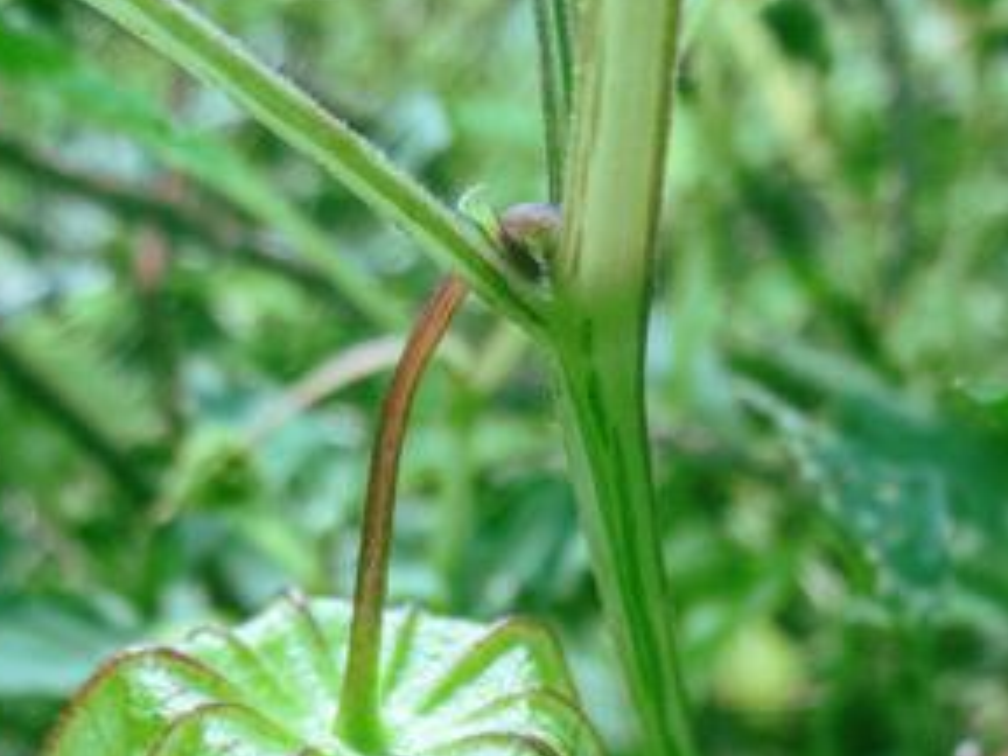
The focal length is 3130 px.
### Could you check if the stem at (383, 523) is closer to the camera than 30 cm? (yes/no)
yes

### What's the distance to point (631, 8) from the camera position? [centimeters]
Looks like 11.4 cm.

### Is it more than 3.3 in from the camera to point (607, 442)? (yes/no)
yes

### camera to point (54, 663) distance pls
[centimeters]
It's 16.2 cm away.

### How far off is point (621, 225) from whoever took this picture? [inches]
It's about 4.7 in away.

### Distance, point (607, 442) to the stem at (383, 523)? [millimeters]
12 mm

